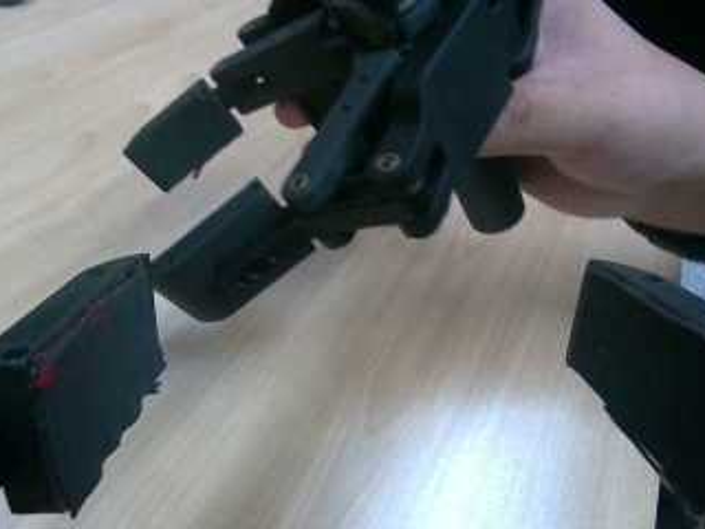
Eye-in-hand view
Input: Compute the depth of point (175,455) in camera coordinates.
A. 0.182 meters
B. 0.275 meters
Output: A
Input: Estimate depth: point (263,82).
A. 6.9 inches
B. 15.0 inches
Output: A
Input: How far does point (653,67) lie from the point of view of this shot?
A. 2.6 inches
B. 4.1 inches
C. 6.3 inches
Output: C
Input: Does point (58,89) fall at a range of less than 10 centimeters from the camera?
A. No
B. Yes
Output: A
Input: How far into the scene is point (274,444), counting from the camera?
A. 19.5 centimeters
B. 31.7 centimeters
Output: A
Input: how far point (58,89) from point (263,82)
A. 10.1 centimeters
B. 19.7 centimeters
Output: B
